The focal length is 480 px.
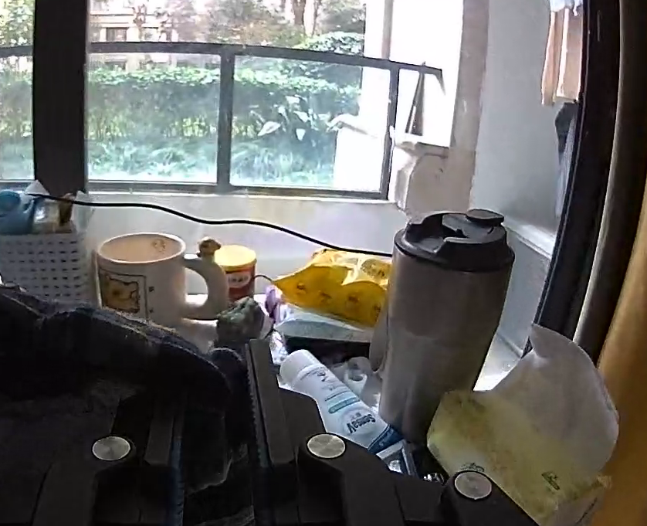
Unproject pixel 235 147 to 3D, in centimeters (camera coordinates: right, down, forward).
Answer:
(-37.9, -50.9, 204.2)

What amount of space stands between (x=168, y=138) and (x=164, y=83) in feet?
0.81

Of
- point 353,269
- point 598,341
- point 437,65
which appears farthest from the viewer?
point 437,65

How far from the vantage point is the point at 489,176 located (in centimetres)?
206.2

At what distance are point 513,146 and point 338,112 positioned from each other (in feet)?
2.65

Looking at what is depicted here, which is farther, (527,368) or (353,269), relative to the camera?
(353,269)

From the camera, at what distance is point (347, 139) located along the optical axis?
7.139ft

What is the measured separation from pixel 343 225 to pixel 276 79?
2.381ft

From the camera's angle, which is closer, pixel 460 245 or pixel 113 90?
pixel 460 245

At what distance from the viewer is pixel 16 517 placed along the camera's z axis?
0.06m

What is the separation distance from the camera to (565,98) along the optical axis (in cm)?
145.7

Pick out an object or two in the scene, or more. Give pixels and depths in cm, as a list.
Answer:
- brushed-metal tumbler (441,317): 30.5 cm
- glossy ceramic mug (143,274): 44.0 cm
- crinkled plastic tissue pack (522,440): 26.5 cm

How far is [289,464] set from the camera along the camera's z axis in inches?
2.97

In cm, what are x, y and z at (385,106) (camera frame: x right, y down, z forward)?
(31.1, -71.6, 214.3)

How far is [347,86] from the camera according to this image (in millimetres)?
2070

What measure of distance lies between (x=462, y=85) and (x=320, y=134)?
0.69 m

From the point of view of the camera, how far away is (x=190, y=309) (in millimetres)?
484

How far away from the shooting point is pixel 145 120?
1880 millimetres
